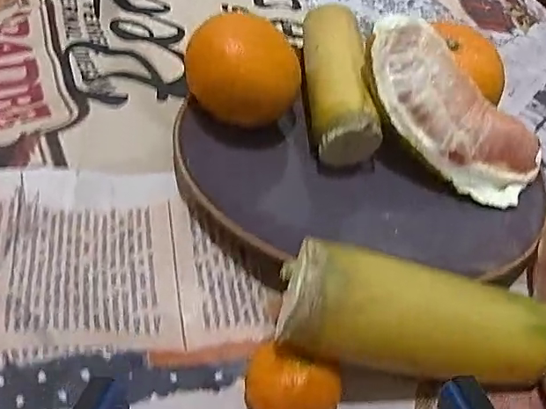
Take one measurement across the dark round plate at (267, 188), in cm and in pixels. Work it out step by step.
Actual size ≈ 17.2 cm
Opposite edges: (174, 150), (532, 253)
Size in the image = √((532 − 174)² + (253 − 150)²) = 373 px
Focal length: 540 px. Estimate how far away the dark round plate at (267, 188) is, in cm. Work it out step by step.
Depth = focal length × actual size ÷ size in the image = 540 × 17.2 ÷ 373 = 24.9 cm
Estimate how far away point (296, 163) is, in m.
0.271
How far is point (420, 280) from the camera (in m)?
0.173
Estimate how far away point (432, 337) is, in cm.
17.0
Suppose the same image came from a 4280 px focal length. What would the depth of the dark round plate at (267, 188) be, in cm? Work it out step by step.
Depth = focal length × actual size ÷ size in the image = 4280 × 17.2 ÷ 373 = 197.4 cm
